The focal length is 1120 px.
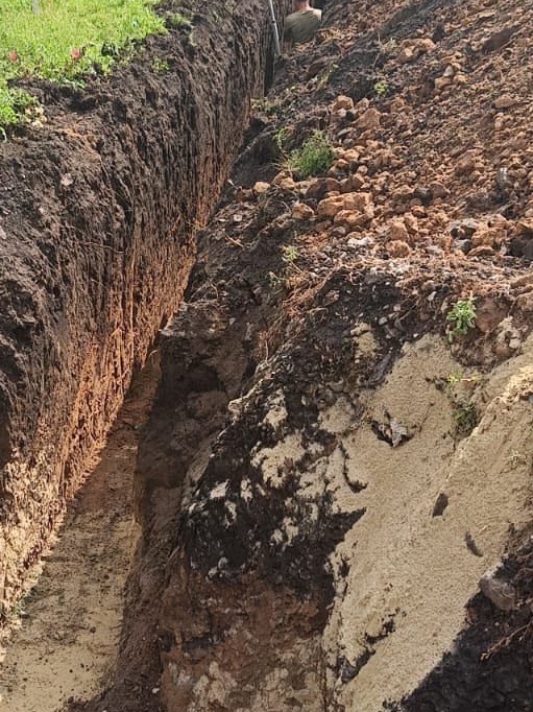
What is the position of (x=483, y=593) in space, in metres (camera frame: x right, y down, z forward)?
(0.78, 0.86, 4.13)

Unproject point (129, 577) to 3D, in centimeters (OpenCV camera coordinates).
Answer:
(-82, 134, 670)

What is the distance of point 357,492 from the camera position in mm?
5047

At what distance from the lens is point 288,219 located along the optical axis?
7.42m

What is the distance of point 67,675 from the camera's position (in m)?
6.14

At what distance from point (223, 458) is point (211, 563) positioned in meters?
0.52

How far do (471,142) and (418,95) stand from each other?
1602mm

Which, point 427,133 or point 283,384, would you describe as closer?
point 283,384

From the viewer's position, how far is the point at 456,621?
4169mm

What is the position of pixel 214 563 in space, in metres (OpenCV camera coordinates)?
(-0.25, 0.99, 5.33)

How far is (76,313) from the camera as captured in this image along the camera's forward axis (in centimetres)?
740

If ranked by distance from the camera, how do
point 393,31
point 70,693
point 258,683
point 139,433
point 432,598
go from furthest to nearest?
point 393,31 → point 139,433 → point 70,693 → point 258,683 → point 432,598

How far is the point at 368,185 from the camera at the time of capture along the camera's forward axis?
24.6 feet

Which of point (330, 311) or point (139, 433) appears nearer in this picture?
point (330, 311)

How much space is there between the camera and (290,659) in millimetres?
5041

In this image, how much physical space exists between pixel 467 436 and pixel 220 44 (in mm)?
7439

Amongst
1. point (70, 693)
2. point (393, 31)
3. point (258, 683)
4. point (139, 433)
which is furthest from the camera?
point (393, 31)

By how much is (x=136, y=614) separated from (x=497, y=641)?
2.57 metres

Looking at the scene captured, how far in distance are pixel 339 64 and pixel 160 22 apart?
1880mm

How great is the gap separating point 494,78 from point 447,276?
11.5 feet

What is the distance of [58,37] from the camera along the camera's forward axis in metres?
9.17

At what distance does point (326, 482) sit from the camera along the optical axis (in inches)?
202

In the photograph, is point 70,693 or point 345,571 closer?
point 345,571
